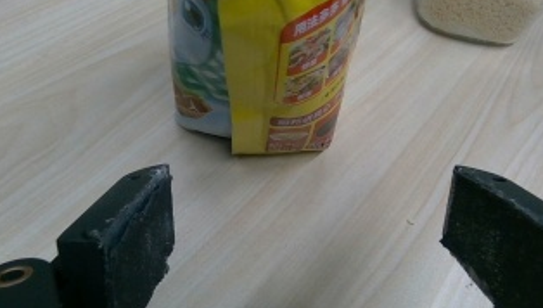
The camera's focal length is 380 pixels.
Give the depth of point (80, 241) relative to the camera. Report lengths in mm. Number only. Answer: 63
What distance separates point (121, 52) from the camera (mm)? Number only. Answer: 212
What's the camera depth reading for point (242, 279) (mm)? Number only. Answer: 146
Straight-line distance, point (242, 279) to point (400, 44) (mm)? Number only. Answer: 173
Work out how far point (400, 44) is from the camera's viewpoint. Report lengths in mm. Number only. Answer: 234
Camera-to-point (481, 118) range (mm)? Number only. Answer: 204
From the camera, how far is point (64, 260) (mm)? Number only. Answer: 64
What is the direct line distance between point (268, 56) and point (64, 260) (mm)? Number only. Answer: 82
